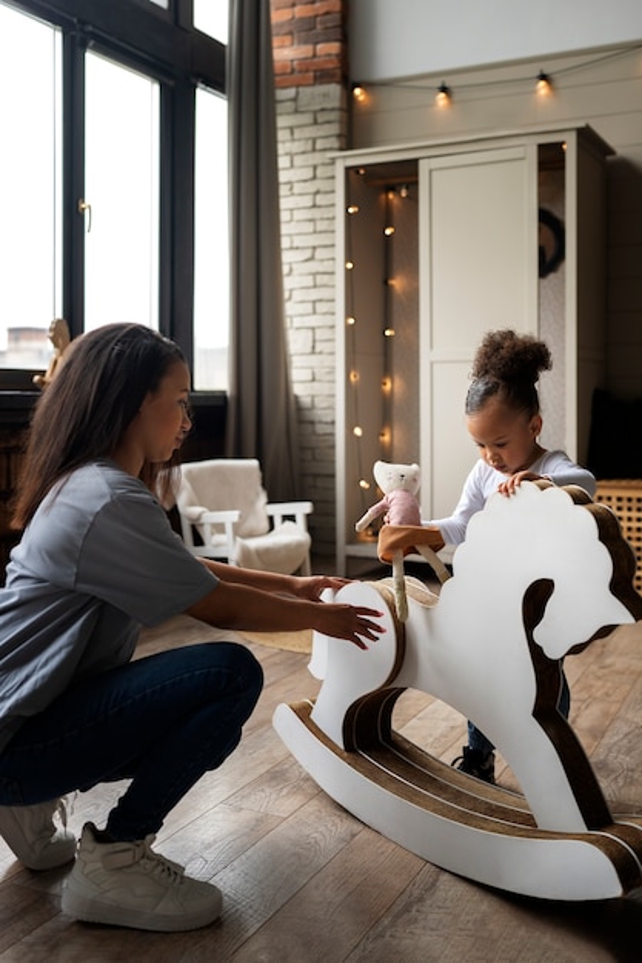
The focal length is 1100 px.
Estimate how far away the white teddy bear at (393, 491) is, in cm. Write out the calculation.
Opposite edges: (387, 462), (387, 525)
Actual span ~ 14.7 cm
Apparent span = 525 - 462 = 63 px
Distance = focal length * actual span / apparent span = 1100 * 14.7 / 63 = 256.7 cm
